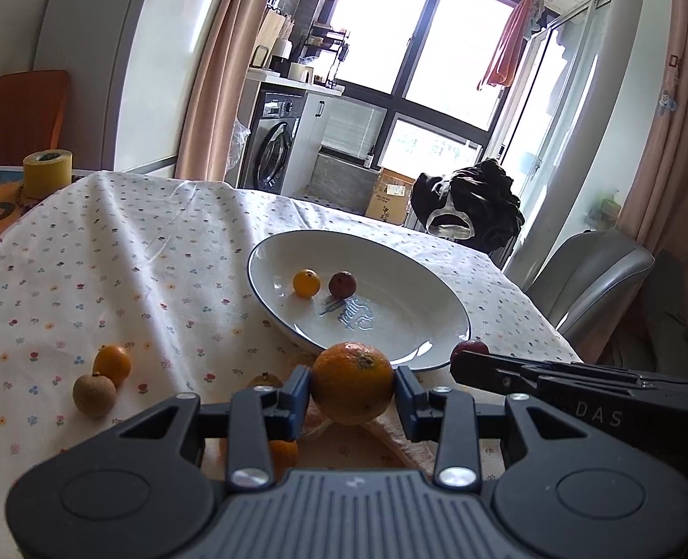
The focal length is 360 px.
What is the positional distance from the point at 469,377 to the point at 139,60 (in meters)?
1.041

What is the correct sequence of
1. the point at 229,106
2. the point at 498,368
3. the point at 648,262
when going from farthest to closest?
1. the point at 229,106
2. the point at 648,262
3. the point at 498,368

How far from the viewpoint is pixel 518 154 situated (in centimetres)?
185.6

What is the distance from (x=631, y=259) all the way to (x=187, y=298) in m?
1.172

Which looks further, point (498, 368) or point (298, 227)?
point (298, 227)

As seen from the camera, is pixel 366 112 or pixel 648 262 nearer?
pixel 648 262

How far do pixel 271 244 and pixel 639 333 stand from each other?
1.483m

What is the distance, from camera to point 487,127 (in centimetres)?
246.7

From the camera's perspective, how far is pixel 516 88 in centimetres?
196.5

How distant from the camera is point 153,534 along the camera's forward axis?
39mm

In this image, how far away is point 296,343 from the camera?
25.5 cm

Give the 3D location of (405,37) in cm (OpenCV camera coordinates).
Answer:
(47.9, -195.8, 233.7)

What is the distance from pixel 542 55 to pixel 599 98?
107.6 centimetres

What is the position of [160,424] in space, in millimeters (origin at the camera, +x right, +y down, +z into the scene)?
(-50, 38, 80)

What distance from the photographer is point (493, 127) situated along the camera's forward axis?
7.940 ft

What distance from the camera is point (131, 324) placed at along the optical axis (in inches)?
8.96

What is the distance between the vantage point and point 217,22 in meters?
0.898

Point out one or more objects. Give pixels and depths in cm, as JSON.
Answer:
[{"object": "tan round fruit", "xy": [94, 395], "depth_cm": 15.7}, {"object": "dark red fruit", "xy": [342, 284], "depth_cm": 33.4}, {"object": "small yellow-orange fruit", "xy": [307, 283], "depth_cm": 32.0}, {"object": "small orange fruit", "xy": [112, 364], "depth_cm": 18.1}]
